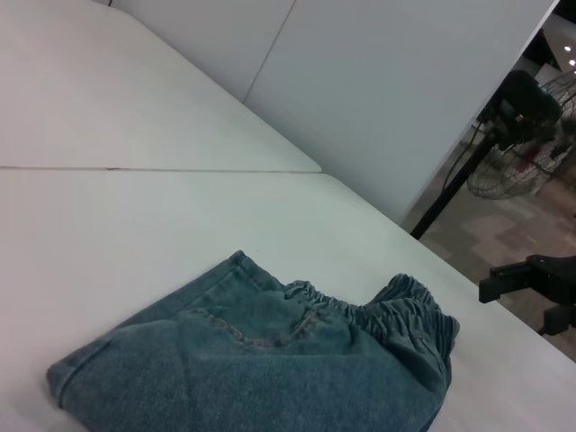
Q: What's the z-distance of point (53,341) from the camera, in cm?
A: 31.7
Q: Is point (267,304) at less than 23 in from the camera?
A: Yes
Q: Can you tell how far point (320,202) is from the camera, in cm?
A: 76.6
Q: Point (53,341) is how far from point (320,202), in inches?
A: 19.5
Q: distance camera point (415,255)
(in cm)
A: 78.8
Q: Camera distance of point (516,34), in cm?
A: 78.7
